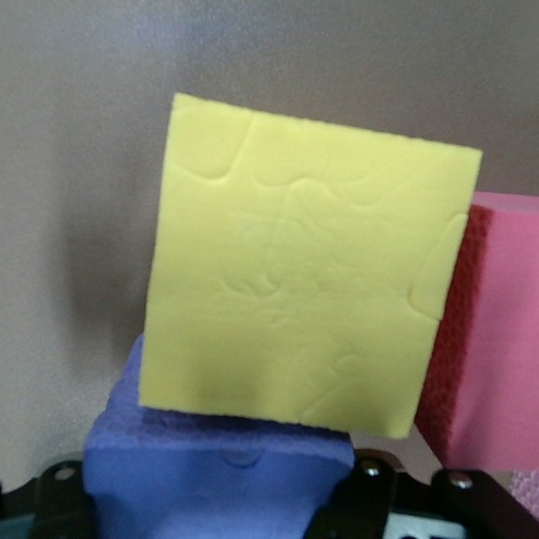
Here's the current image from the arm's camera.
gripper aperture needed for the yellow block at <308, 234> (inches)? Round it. That'd be about 2 inches.
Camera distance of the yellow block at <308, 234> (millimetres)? 85 millimetres or so.
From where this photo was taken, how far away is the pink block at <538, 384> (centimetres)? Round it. Estimated at 10 centimetres.
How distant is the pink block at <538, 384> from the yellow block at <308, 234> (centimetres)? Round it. About 6 centimetres, straight-line.
